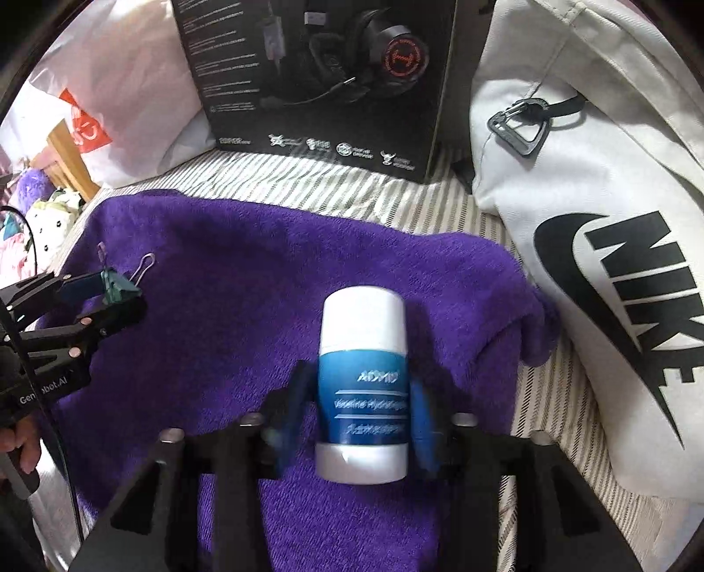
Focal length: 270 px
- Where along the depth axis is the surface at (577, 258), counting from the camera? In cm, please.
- Somewhere near 9.8 cm.
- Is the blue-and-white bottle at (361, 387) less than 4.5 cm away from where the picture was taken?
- No.
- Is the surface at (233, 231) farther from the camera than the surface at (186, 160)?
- No.
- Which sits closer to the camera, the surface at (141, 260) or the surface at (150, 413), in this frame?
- The surface at (150, 413) is closest.
